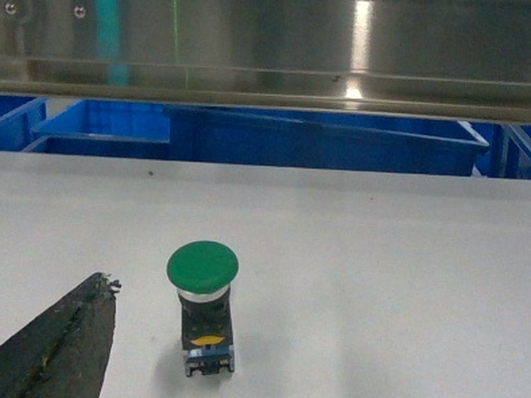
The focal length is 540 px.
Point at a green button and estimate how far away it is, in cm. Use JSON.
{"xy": [204, 309], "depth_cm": 28.6}
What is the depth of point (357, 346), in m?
0.342
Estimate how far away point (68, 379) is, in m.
0.082
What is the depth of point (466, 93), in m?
0.446
